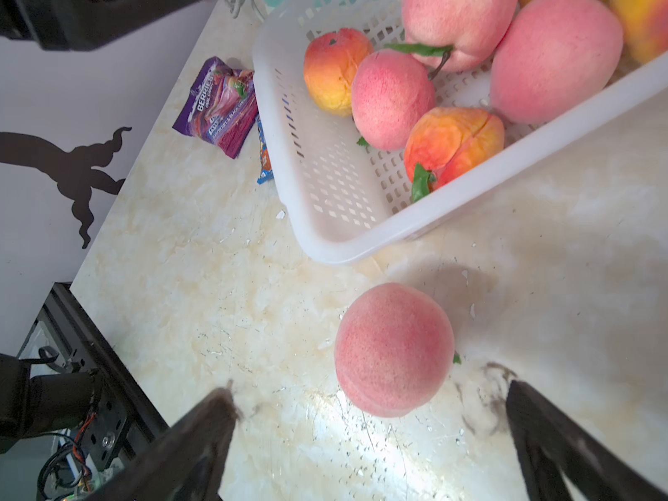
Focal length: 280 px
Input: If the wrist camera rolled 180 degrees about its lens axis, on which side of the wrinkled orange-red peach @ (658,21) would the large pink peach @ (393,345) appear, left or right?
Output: right
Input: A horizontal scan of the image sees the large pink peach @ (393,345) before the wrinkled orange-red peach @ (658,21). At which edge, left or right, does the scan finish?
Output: right
